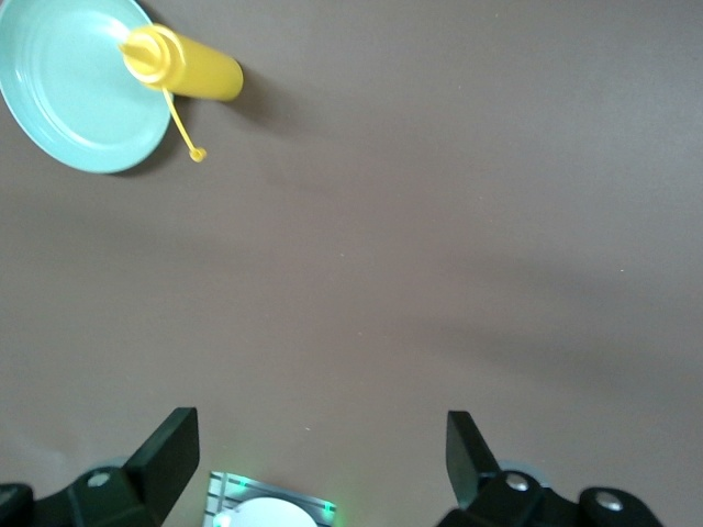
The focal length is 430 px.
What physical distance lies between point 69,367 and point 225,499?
0.31 meters

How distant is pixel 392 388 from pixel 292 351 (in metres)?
0.14

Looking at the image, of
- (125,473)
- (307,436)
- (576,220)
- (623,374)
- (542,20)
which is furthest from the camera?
(307,436)

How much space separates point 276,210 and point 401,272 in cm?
16.5

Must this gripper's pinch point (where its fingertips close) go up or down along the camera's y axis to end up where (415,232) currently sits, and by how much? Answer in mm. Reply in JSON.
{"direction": "up", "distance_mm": 98}

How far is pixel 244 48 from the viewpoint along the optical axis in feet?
1.47

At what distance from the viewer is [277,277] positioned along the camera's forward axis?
0.53 m

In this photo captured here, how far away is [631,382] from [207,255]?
21.61 inches

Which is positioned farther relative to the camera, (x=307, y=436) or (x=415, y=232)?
(x=307, y=436)

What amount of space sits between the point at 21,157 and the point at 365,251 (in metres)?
0.43

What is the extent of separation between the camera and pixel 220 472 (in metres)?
0.64

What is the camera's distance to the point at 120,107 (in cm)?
47.5

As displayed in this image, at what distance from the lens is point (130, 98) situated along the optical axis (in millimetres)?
471

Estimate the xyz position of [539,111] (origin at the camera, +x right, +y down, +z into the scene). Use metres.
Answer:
(0.193, -0.160, 0.438)

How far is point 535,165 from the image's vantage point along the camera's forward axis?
1.491ft

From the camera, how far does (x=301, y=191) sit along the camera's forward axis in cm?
48.8

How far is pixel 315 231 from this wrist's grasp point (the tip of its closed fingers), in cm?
35.4

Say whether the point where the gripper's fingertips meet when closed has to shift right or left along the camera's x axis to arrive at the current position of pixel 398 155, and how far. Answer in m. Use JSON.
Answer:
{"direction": "right", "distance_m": 0.059}

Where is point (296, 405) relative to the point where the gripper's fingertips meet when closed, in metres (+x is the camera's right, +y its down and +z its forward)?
(-0.069, 0.134, 0.421)

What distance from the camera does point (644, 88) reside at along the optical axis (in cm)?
42.1

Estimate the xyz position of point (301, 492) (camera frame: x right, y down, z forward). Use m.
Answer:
(-0.079, 0.342, 0.636)

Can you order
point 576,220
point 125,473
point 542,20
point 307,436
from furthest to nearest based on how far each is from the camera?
point 307,436
point 576,220
point 542,20
point 125,473

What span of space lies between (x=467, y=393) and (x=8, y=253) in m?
0.63

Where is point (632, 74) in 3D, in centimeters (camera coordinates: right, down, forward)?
(27.7, -19.1, 41.9)

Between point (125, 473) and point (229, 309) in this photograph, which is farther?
point (229, 309)

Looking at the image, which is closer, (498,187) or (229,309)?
(498,187)

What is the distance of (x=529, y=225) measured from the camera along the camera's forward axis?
0.47m
